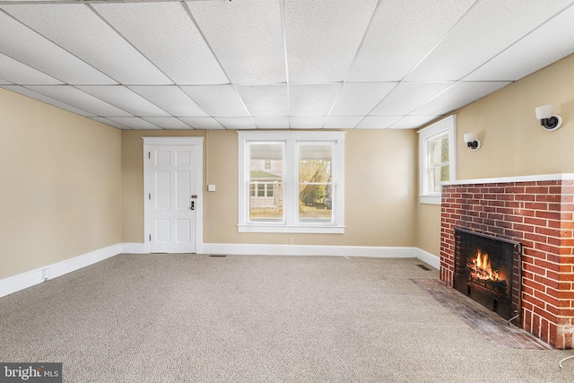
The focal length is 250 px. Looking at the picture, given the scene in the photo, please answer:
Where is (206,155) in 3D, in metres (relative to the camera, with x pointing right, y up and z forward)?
(-1.58, 0.70, 4.83)

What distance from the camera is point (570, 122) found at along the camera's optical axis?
213 centimetres

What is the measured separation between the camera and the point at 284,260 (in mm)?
4410

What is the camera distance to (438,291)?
3.10m

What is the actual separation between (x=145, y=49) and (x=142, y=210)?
12.0 feet

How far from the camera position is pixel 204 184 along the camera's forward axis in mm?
4855

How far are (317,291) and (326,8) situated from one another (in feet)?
9.44

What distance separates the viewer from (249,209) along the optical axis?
496 centimetres

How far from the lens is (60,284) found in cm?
327

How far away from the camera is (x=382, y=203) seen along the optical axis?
4.73 m

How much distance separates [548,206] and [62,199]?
5733 mm

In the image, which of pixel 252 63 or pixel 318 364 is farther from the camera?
pixel 252 63

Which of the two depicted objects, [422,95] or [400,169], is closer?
[422,95]

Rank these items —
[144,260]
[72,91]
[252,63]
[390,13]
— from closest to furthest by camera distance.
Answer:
1. [390,13]
2. [252,63]
3. [72,91]
4. [144,260]

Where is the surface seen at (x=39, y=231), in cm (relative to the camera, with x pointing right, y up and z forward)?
(-333, -54, 331)

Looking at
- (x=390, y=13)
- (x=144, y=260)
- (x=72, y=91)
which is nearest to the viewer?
(x=390, y=13)

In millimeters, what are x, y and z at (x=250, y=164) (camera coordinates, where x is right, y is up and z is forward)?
(-727, 538, 4926)

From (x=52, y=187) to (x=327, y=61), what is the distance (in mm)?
4068

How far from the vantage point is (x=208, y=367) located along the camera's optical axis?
176cm

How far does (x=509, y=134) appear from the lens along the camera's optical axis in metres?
2.75

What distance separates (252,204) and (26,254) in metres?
3.25

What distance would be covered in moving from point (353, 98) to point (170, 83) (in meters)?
2.16

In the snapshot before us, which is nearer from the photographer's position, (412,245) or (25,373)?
(25,373)
